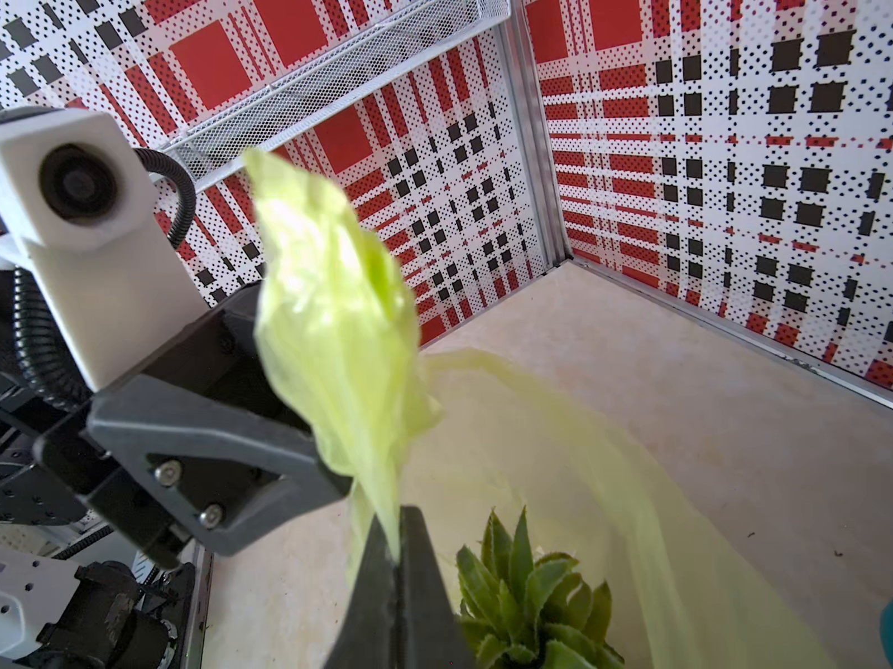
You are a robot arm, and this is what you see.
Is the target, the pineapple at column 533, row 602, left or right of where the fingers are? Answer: Should be right.
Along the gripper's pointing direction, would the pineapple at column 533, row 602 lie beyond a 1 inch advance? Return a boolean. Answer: True
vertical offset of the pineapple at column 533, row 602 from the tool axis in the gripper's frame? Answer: Go 9.4 cm down.
